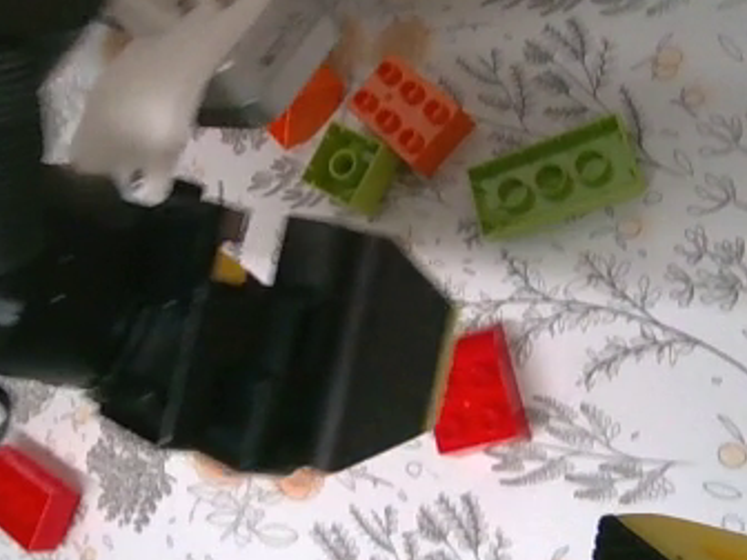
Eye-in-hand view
If air were blown at the green brick @ (581, 172) from the photo's middle outward, which way would the green brick @ (581, 172) be pushed, right or left? right
If you listed the objects in the order a Hebrew reader scans a line, which comes last, the green brick @ (581, 172) or the orange lego @ (399, 105)? the orange lego
